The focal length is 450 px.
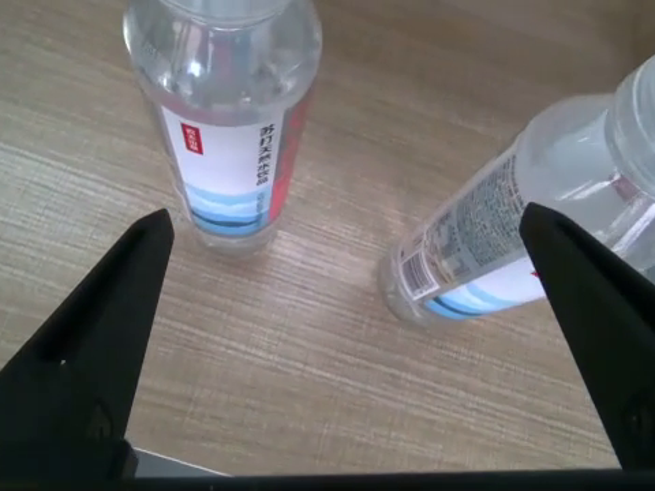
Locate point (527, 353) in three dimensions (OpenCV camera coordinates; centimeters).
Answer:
(12.7, 6.9, 28.8)

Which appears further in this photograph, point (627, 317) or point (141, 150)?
point (141, 150)

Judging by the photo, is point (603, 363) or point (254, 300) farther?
point (254, 300)

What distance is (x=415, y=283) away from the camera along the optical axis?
224 mm

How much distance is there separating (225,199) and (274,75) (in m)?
0.069

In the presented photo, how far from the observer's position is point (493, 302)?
187mm

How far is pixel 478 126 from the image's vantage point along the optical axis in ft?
1.089

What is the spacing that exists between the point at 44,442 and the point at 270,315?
0.659 ft

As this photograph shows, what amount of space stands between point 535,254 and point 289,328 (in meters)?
0.172

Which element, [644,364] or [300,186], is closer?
[644,364]

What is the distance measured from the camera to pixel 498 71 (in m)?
0.349

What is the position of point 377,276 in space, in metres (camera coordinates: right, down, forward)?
(0.031, 0.019, 0.280)

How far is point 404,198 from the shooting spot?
11.96 inches

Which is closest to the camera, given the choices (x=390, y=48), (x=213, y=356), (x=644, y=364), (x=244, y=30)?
(x=644, y=364)

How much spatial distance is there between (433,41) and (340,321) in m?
0.227

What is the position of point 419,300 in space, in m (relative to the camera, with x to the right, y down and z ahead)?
(0.047, 0.028, 0.230)

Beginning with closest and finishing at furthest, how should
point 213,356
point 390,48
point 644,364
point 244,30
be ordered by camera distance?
point 644,364
point 244,30
point 213,356
point 390,48

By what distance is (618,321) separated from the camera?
0.273 feet

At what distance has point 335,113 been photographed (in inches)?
12.21

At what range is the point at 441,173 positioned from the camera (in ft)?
1.031

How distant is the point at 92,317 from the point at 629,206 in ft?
0.444

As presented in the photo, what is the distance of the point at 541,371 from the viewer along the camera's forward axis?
286mm

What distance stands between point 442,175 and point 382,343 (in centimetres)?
12.5
